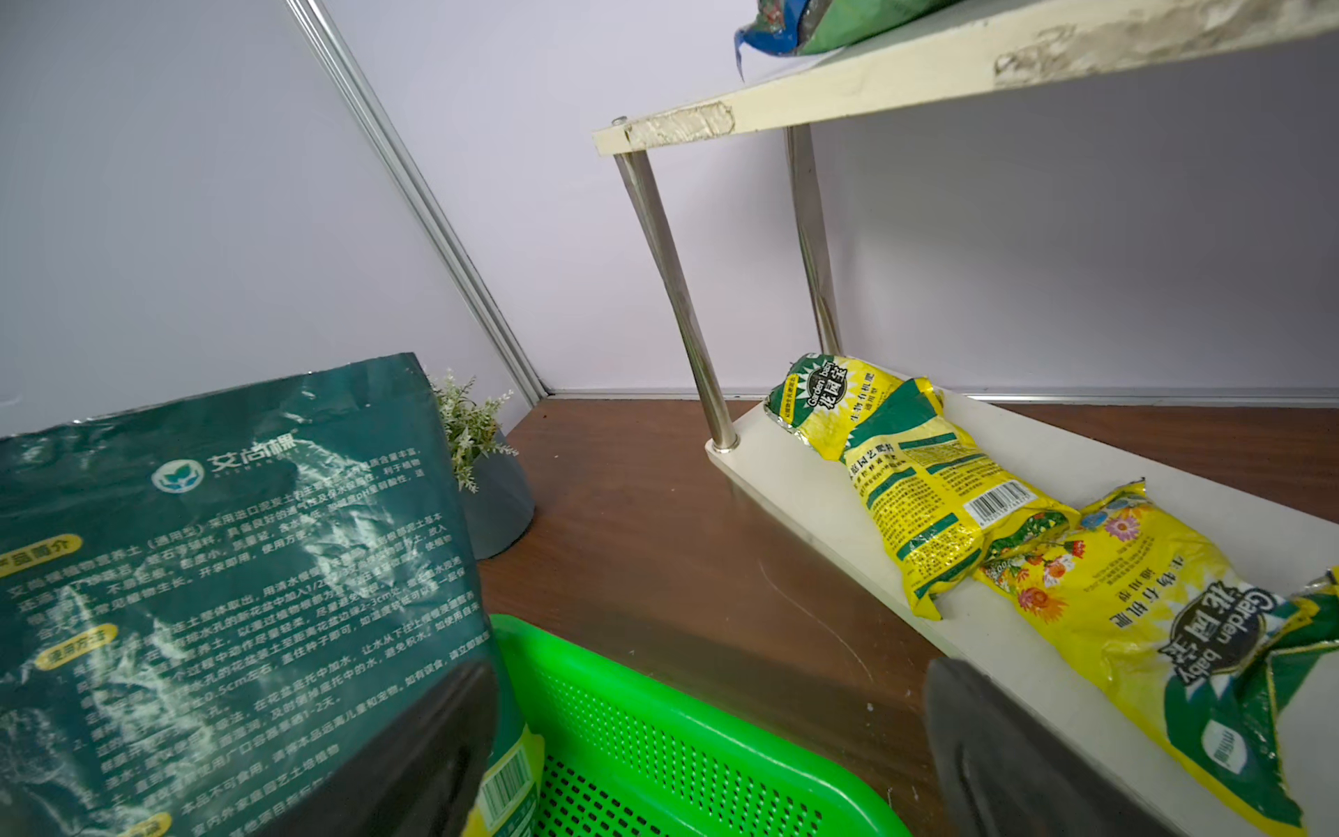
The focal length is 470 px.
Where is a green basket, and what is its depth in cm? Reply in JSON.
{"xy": [653, 765], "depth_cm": 30.8}
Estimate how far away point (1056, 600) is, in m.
0.262
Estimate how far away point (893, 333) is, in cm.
50.6
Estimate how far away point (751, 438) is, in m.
0.494
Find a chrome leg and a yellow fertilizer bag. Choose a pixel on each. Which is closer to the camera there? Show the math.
Chrome leg: pixel (806, 196), depth ~ 45.0 cm
Yellow fertilizer bag: pixel (955, 513), depth ~ 30.0 cm
Depths: 30.0 < 45.0
Closer: yellow fertilizer bag
